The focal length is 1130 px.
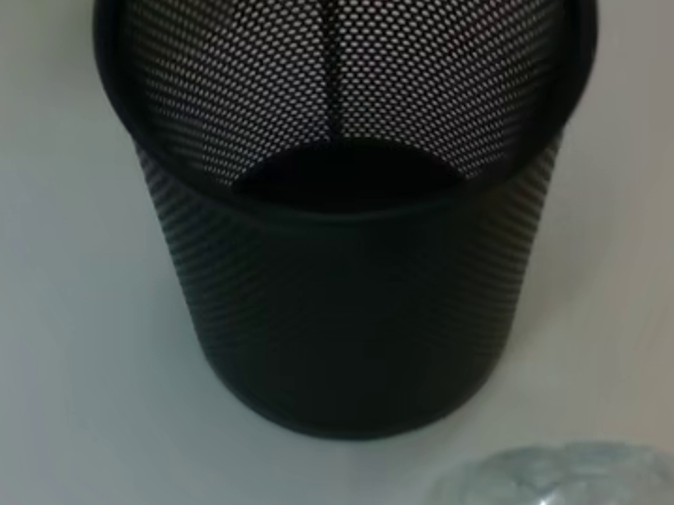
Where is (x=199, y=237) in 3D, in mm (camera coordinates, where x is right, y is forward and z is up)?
(-24, 197, 3)

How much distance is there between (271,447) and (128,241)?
0.218 feet

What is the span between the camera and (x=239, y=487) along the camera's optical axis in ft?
0.84

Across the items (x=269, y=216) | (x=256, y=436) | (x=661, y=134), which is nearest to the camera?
(x=269, y=216)

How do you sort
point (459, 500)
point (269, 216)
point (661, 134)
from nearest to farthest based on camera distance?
point (269, 216), point (459, 500), point (661, 134)

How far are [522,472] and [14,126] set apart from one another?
17.0cm

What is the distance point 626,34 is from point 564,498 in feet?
0.51

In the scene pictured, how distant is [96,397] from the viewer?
10.50 inches

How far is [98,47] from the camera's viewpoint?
0.19 m

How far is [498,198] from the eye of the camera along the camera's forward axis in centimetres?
18.5

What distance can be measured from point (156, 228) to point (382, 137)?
6.1 cm

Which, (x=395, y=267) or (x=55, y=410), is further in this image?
(x=55, y=410)

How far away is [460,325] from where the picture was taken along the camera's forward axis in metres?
0.23

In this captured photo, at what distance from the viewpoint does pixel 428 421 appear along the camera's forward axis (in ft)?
0.85

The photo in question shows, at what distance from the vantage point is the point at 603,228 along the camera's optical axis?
0.29 metres

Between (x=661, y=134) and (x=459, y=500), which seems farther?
(x=661, y=134)

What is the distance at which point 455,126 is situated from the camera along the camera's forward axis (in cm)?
26.9

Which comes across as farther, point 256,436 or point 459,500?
point 256,436

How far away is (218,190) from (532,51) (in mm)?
70

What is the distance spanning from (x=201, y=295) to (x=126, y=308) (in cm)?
5.7

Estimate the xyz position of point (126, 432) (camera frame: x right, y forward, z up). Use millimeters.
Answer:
(-49, 262, -42)

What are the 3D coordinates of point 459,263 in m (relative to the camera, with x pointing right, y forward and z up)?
(0.021, 0.200, -0.002)

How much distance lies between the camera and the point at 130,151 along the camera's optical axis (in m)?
0.30
